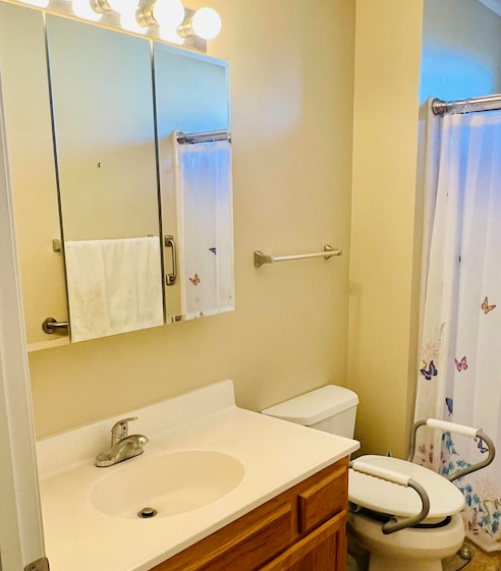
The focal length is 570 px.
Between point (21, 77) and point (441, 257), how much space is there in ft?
5.66

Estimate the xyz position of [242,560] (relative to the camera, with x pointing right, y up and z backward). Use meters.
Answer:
(-0.02, -0.70, -1.42)

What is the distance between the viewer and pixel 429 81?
2357 mm

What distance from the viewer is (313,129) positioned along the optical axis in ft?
7.58

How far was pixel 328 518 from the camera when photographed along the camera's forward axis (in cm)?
172

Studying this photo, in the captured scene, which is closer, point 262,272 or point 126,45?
point 126,45

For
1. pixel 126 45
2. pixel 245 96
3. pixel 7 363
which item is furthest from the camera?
pixel 245 96

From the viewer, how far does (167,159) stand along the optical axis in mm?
1776

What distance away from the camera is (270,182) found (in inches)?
84.5

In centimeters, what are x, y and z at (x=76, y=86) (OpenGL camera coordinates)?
(-45, 52, -154)

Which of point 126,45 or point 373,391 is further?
point 373,391

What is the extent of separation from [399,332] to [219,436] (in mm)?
1024

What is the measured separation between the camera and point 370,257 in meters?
2.53

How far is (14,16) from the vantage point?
4.64ft

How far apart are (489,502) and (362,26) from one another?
2.11 metres

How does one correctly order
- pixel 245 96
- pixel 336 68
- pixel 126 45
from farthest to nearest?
1. pixel 336 68
2. pixel 245 96
3. pixel 126 45

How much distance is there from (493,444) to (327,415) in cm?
70

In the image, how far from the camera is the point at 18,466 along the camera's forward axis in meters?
0.79

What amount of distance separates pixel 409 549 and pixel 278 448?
0.72 meters

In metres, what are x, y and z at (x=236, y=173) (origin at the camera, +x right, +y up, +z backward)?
(-0.05, 0.39, -2.01)

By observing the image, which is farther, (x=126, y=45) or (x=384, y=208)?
(x=384, y=208)

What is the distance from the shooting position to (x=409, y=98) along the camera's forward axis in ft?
7.67

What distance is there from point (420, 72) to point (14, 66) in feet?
5.11
